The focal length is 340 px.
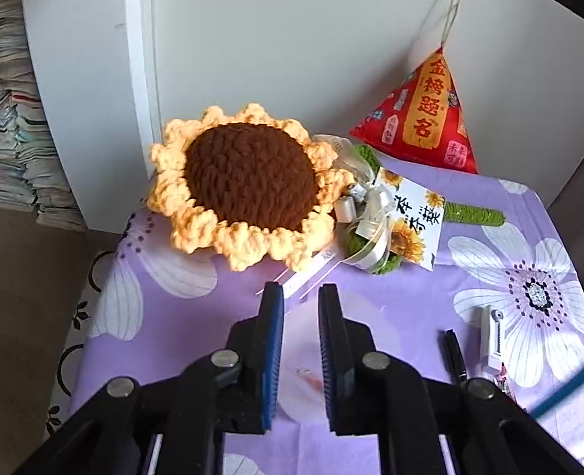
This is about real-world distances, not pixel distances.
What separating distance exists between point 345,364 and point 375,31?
56.9 cm

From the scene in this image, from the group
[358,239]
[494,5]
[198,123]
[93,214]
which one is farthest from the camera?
[93,214]

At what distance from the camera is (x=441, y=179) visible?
1.448ft

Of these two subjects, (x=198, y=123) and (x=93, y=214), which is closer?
(x=198, y=123)

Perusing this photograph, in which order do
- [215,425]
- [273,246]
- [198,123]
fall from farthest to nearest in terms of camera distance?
[198,123]
[273,246]
[215,425]

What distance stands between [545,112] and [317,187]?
0.625 m

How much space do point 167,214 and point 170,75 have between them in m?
0.405

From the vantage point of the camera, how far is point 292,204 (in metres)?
0.309

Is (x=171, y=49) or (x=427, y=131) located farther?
(x=171, y=49)

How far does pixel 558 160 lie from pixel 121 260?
0.954 metres

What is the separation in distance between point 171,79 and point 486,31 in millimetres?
594

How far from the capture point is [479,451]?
5.0 cm

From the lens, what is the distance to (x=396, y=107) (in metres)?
0.501

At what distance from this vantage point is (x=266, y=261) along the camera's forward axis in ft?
1.062

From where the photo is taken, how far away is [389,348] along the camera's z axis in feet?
0.937

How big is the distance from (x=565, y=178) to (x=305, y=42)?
792mm

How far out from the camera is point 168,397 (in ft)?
0.236

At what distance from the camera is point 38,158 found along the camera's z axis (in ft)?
2.395

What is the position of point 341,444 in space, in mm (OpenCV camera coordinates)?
(37, 163, 230)

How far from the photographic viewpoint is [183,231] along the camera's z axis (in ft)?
0.905

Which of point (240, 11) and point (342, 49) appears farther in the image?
point (342, 49)

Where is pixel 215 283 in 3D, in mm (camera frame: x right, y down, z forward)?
(-70, 43, 307)

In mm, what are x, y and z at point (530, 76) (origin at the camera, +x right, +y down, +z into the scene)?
(482, -316, 508)
